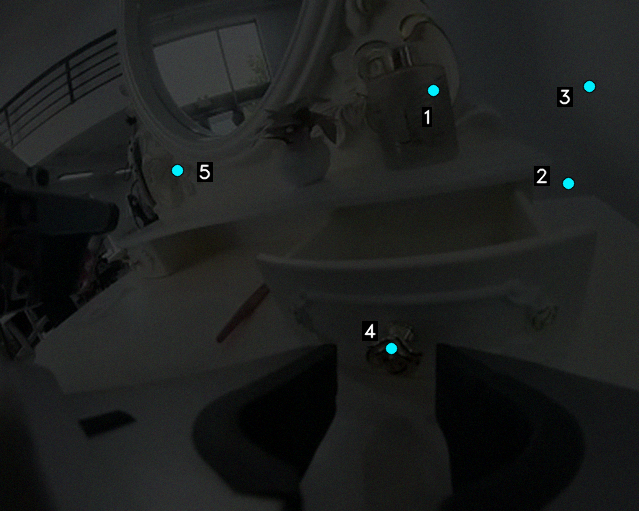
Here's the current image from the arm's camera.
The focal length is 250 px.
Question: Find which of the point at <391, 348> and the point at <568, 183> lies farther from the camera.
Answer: It's the point at <568, 183>.

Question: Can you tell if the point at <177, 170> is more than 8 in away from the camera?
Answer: yep

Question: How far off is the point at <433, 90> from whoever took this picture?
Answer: It's roughly 5.5 in from the lens.

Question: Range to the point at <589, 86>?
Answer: Maybe 6.8 in.

